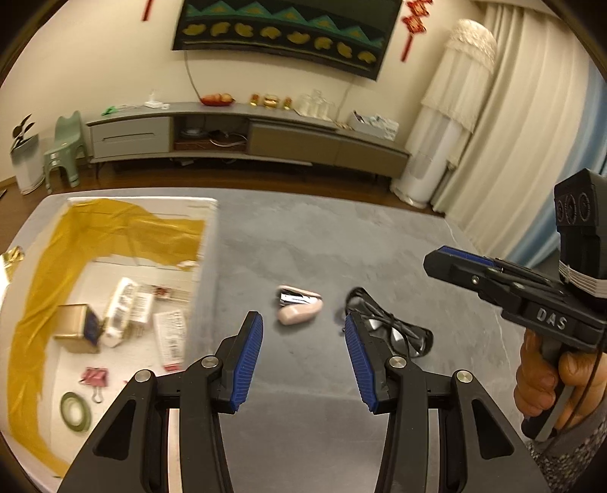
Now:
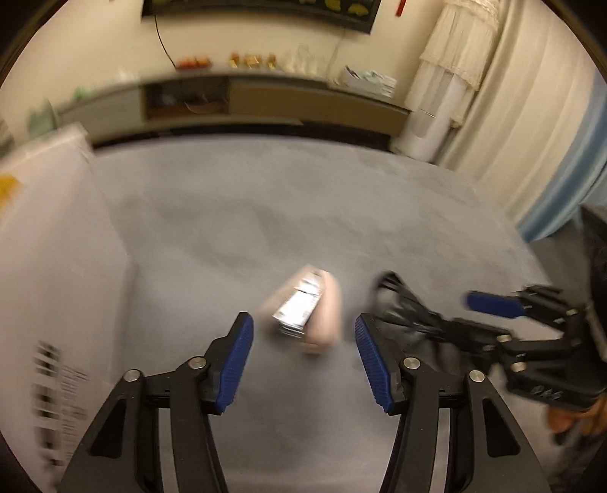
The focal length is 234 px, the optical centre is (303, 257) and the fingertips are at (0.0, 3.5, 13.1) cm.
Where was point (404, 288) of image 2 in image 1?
[369, 297]
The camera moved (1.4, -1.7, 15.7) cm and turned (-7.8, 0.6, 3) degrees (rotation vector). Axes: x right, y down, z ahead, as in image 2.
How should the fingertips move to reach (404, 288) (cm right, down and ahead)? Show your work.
Match in image 1: (369, 297)
Lens distortion: small
With the camera's turn undone = (369, 297) rotated by (7.8, -0.6, -3) degrees = (367, 261)
Parallax in x = 367 - 404 = -37 px
Pixels from centre = 367 - 303 = 64 px
Depth = (focal length · move right - pixels from centre · move ahead) / parallax = (234 · 1.4 - 64 · 15.7) / (-37) = (327.6 - 1004.8) / (-37) = -677.2 / (-37) = 18.3 cm
Right of the camera ≈ 8.4 cm
Down from the camera ≈ 2.6 cm
From the fingertips = (right, down, depth) - fingertips = (8.4, 2.6, 18.3) - (0.0, 3.5, 13.1) = (8.4, -0.9, 5.2) cm
Between the fingers? no
